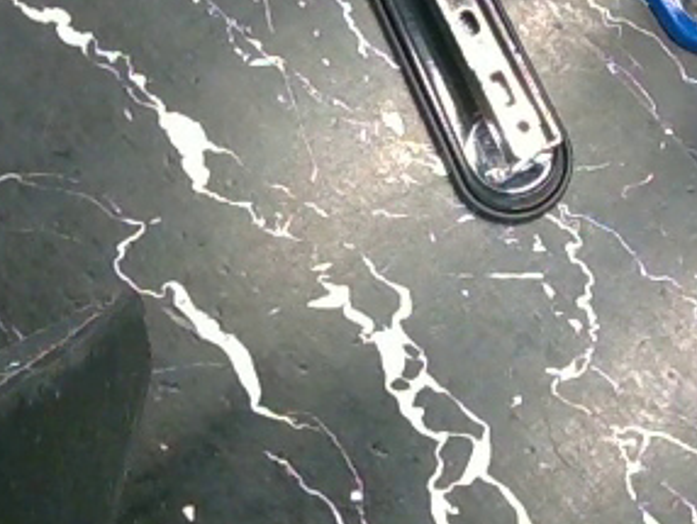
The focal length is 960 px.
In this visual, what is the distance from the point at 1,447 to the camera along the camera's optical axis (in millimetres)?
106

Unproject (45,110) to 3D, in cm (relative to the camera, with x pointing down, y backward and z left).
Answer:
(-5.0, -32.3, 10.0)

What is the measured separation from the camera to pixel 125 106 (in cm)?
32.3

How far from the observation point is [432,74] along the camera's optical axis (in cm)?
32.0

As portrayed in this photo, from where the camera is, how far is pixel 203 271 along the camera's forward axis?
320mm

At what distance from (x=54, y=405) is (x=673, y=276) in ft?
0.815

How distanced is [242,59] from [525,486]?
17.1cm

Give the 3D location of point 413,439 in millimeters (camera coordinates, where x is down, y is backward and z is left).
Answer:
(58, -317, -22)

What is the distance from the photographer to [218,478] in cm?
31.7

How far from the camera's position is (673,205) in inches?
12.63

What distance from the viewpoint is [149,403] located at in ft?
1.044

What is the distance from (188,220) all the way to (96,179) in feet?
0.109

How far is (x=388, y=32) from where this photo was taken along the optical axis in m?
0.324

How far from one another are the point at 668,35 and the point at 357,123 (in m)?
0.114

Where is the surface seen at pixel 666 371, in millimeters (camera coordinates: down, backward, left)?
(37, -318, -108)

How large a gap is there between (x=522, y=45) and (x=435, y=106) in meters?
0.038

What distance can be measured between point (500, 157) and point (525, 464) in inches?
4.03

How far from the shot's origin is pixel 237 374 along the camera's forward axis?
1.045 feet
